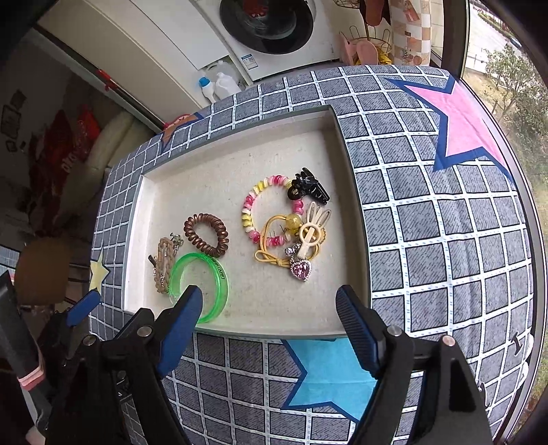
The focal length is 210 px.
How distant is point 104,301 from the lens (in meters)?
0.309

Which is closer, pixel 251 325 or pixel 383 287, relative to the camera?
pixel 383 287

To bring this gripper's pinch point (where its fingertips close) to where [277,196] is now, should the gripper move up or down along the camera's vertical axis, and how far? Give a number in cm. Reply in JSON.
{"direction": "up", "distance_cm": 7.3}

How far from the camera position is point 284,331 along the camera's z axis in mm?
174

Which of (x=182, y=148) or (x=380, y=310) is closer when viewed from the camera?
(x=380, y=310)

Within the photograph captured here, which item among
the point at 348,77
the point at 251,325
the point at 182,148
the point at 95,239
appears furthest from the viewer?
the point at 95,239

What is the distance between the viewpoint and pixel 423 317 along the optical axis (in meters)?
0.132

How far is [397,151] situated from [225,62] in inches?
52.61

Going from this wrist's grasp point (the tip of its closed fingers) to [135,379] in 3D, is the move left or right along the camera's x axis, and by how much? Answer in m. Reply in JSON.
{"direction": "left", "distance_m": 0.044}

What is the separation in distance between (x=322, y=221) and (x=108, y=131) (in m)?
1.281

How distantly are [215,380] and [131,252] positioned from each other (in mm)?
206

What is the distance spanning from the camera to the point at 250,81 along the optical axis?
1138 millimetres

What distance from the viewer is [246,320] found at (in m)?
0.191

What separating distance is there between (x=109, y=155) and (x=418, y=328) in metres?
1.311

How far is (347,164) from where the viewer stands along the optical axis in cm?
17.0

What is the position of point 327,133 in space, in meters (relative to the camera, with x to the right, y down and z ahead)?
(0.065, -0.111, 0.209)

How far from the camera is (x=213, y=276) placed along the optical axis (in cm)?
21.5

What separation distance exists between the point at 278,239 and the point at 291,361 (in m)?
0.116

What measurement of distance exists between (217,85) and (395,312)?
1296 millimetres

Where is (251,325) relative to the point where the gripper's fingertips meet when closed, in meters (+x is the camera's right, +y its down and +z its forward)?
(-0.017, 0.051, 0.059)

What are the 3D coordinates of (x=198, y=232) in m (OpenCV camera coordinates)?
(-0.082, -0.001, 0.239)

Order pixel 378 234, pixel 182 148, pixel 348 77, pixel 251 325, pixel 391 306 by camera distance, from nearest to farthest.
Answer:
pixel 391 306, pixel 378 234, pixel 251 325, pixel 348 77, pixel 182 148

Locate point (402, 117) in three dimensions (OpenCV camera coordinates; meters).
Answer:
(0.156, -0.135, 0.180)

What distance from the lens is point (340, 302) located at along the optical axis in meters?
0.102

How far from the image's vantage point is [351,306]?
8.8cm

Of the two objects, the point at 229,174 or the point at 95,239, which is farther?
the point at 95,239

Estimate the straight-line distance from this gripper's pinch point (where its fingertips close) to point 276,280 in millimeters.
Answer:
60
